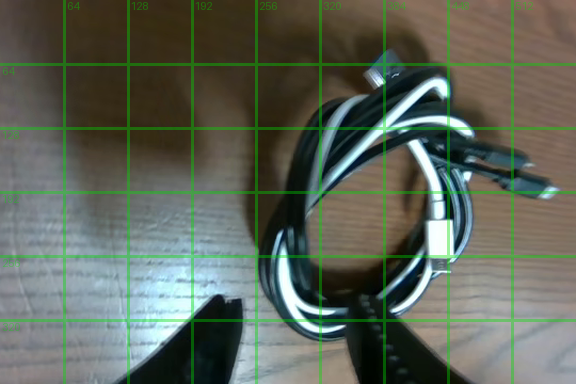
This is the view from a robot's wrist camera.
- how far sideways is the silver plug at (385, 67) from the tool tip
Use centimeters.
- Right by 4 centimetres
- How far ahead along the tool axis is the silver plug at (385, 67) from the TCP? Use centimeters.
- 7 centimetres
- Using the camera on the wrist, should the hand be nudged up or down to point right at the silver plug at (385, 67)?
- Up
